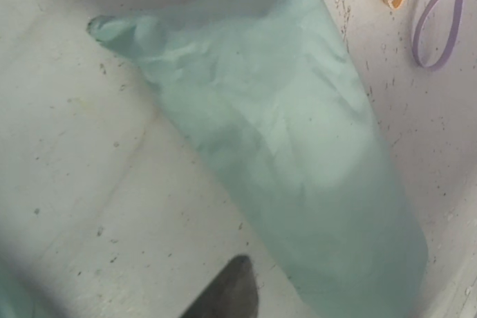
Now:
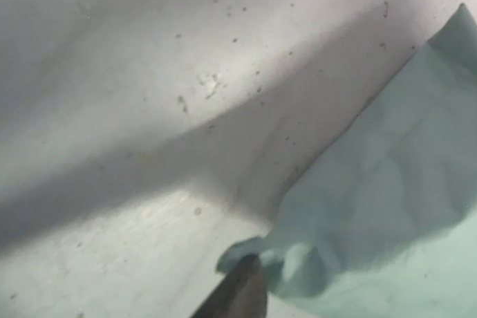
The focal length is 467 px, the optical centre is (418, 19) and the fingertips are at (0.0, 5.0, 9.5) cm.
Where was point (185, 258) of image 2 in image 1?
[108, 179]
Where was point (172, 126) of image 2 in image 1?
[96, 83]
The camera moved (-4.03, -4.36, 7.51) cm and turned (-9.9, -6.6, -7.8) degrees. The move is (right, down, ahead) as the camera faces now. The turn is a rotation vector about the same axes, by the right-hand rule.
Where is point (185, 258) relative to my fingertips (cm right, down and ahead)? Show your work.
In image 1: (108, 179)
Lens distortion: small
With the camera's turn undone = (108, 179) rotated by (9.9, 6.6, 7.8) degrees = (178, 51)
Parallax in y = 51 - 258 = -207 px
Pixels from centre = 51 - 19 = 32 px
Depth = (focal length * move down - pixels from centre * move ahead) / parallax = (467 * (-4.36) - 32 * 7.51) / (-207) = (-2036.12 - 240.32) / (-207) = -2276.44 / (-207) = 11.0 cm
Right of the camera ≈ -5.5 cm
Down from the camera ≈ 5.3 cm
Offset = (right, down, depth) - fingertips = (-5.5, 5.3, 11.0) - (0.0, 5.0, 9.5) = (-5.5, 0.3, 1.5) cm
If I closed now, would that point be between the fingertips? no
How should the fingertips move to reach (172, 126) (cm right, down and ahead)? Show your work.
In image 1: (96, 83)
Lens distortion: small
With the camera's turn undone = (96, 83) rotated by (9.9, 6.6, 7.8) degrees = (170, -37)
Parallax in y = -37 - 126 = -163 px
Pixels from centre = -37 - 19 = -56 px
Depth = (focal length * move down - pixels from centre * move ahead) / parallax = (467 * (-4.36) - (-56) * 7.51) / (-163) = (-2036.12 - (-420.56)) / (-163) = -1615.56 / (-163) = 9.9 cm
Right of the camera = (x - centre x) * depth / focal length = (172 - 418) * 9.9 / 467 = -5.2 cm
Down from the camera = (y - centre y) * depth / focal length = (126 - 19) * 9.9 / 467 = 2.3 cm
Offset = (right, down, depth) - fingertips = (-5.2, 2.3, 9.9) - (0.0, 5.0, 9.5) = (-5.2, -2.7, 0.4) cm
If I closed now, would that point be between the fingertips? no
